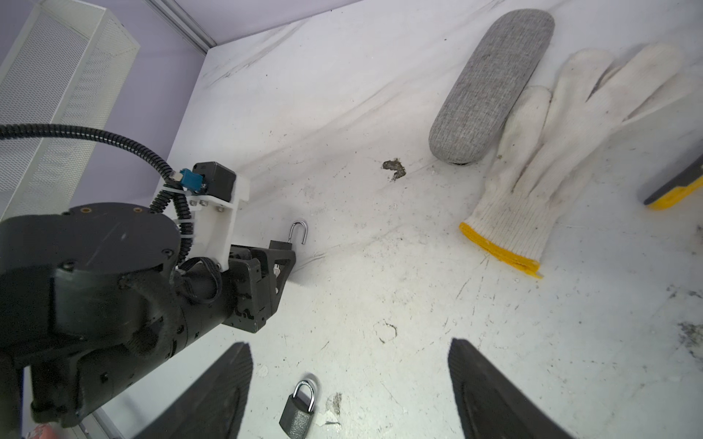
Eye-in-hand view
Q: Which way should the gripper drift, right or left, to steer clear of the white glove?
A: Left.
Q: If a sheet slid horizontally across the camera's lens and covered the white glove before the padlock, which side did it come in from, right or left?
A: Right.
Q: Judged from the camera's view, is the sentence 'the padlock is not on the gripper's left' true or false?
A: False.
